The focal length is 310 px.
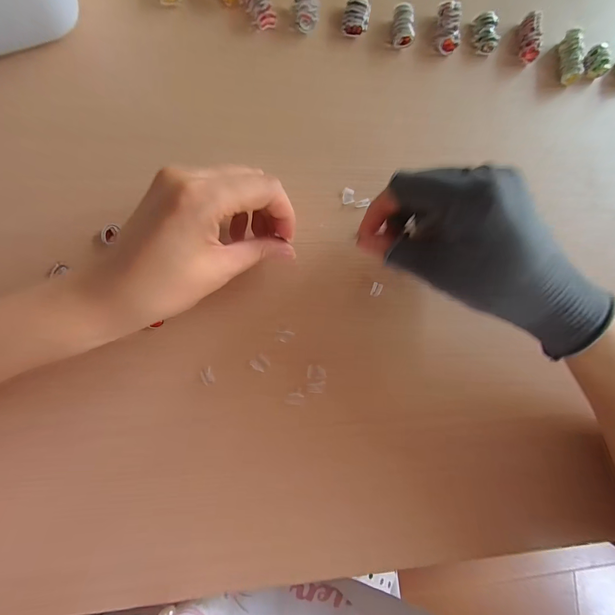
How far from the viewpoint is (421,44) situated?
259 mm

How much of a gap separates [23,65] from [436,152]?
30.3cm

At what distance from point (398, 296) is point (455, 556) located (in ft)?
0.672

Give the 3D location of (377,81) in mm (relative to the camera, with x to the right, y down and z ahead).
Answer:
(58, -187, 257)

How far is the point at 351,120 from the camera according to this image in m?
0.252

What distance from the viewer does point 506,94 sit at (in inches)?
10.55

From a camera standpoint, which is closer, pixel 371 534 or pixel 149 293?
pixel 149 293

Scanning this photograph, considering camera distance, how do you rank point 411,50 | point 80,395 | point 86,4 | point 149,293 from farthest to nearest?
1. point 411,50
2. point 86,4
3. point 80,395
4. point 149,293

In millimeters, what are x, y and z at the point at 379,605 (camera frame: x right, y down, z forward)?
(62, 258, 270)

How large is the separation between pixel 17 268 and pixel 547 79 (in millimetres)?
495

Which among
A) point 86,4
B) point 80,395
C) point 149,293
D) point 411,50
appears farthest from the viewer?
point 411,50

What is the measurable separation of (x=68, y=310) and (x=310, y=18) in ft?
0.878

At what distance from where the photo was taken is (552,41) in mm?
276

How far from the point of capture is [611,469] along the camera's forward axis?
0.776 feet

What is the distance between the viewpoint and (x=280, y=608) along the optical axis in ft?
0.793

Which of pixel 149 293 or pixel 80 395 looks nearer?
pixel 149 293

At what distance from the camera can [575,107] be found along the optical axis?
27.6 cm

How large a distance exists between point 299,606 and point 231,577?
0.201ft

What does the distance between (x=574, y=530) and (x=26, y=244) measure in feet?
1.666

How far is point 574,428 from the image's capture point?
0.777 ft

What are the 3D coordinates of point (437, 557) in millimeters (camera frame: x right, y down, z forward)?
(100, 193, 239)

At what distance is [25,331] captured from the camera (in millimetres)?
153

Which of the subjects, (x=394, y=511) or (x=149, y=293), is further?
(x=394, y=511)
